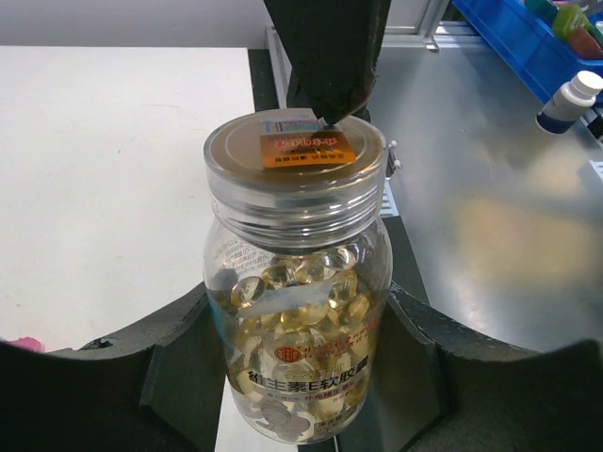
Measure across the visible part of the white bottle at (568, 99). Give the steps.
Physical span ≈ 5.4 cm
Edges: (558, 89), (583, 115)
Span in the image = √((583 − 558)² + (115 − 89)²) = 36 px
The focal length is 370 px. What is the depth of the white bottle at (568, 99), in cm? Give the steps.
Distance from the camera = focal length × physical span / span in the image = 370 × 5.4 / 36 = 55.5 cm
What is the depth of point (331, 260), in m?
0.089
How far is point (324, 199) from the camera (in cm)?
7.8
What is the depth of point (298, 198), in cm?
7.6
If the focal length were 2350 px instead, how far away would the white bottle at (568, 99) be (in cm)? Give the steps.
Distance from the camera = focal length × physical span / span in the image = 2350 × 5.4 / 36 = 352.5 cm
